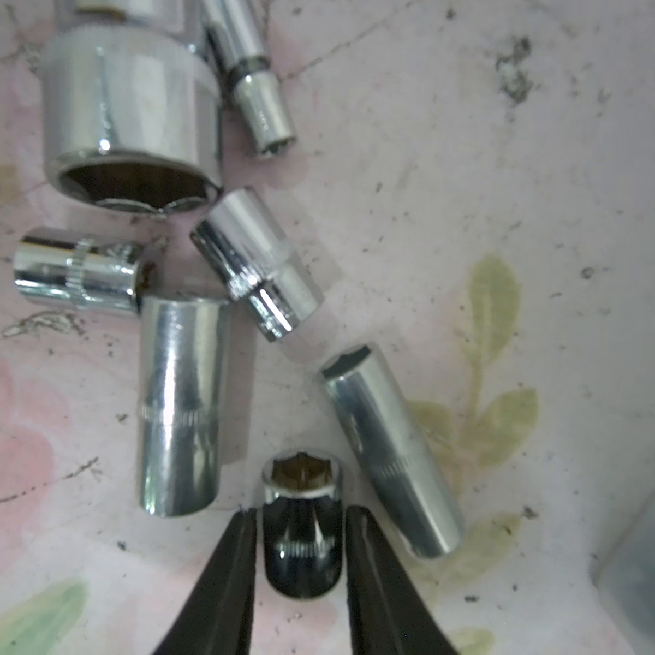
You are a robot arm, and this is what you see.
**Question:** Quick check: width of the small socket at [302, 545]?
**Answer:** 1.9 centimeters.

